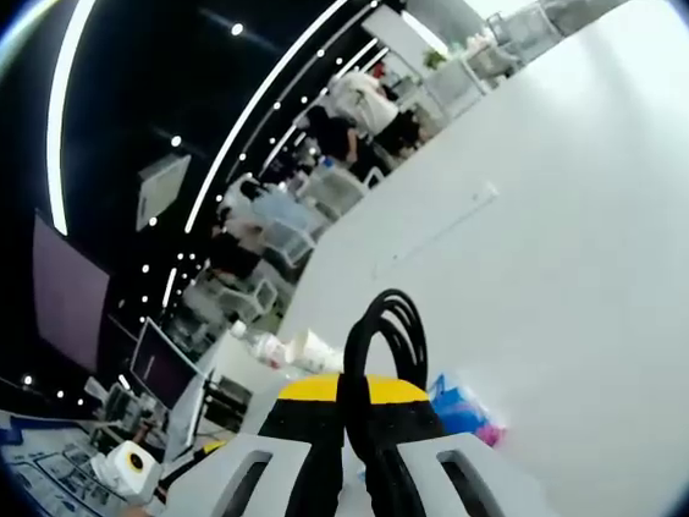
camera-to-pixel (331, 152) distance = 99 in
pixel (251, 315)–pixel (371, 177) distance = 77 in
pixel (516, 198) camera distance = 13 in
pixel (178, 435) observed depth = 19 in
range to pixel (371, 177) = 91 in
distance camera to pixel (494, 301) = 10 in
